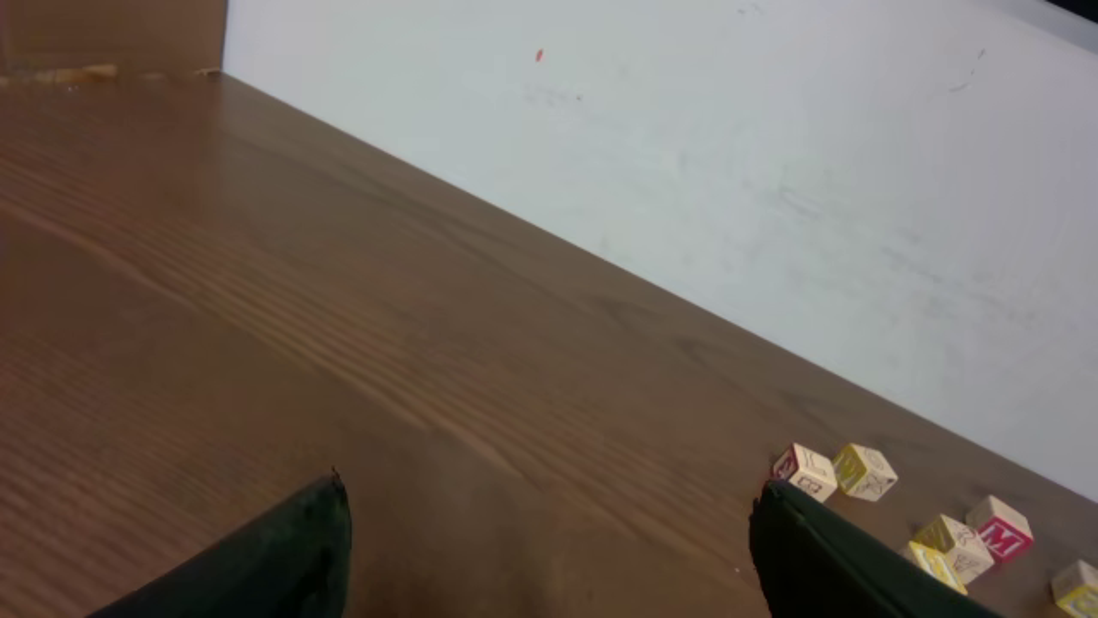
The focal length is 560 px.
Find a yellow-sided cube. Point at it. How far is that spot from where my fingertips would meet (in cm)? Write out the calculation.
Where the fingertips would meet: at (547, 507), depth ≈ 9.5 cm
Yellow-sided cube: at (867, 478), depth ≈ 41.8 cm
Forward = object depth - fingertip depth = 41.8 - 9.5 = 32.3 cm
Right of the fingertips ≈ 23.8 cm
Down from the fingertips ≈ 9.3 cm
Total distance = √(forward² + right² + down²) = √(32.3² + 23.8² + 9.3²) = 41.2 cm
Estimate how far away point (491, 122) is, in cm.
57.8
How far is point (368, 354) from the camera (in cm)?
35.3
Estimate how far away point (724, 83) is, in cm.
51.1
